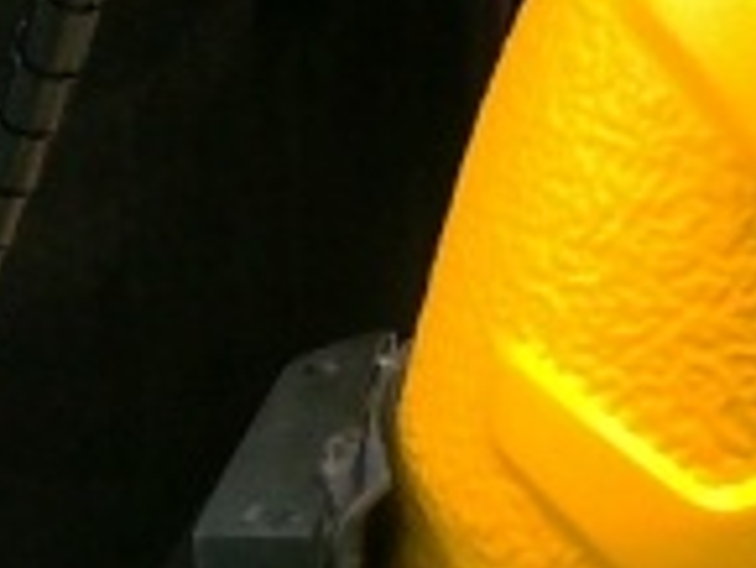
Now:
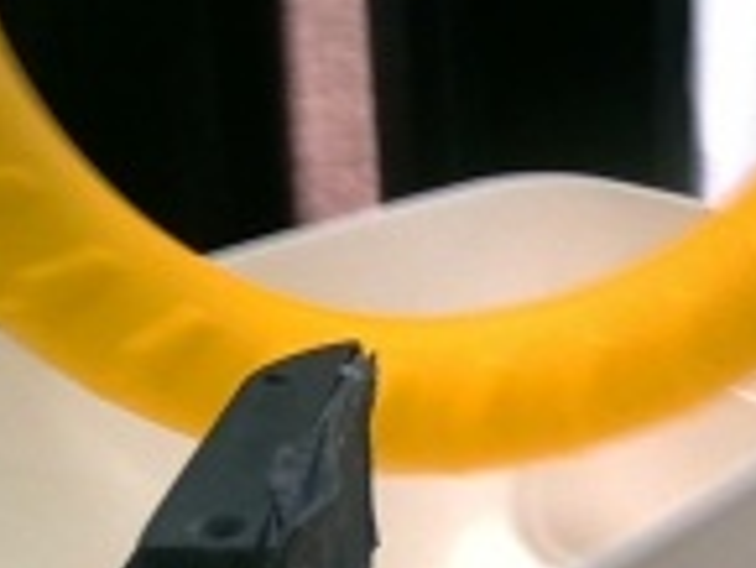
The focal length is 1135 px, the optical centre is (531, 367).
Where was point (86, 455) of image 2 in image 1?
out of view
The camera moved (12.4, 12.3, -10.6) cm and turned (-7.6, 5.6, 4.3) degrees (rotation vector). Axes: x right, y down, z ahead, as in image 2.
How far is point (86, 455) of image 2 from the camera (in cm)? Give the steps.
In image 1: out of view, so can't triangulate
Depth ≈ 31.0 cm
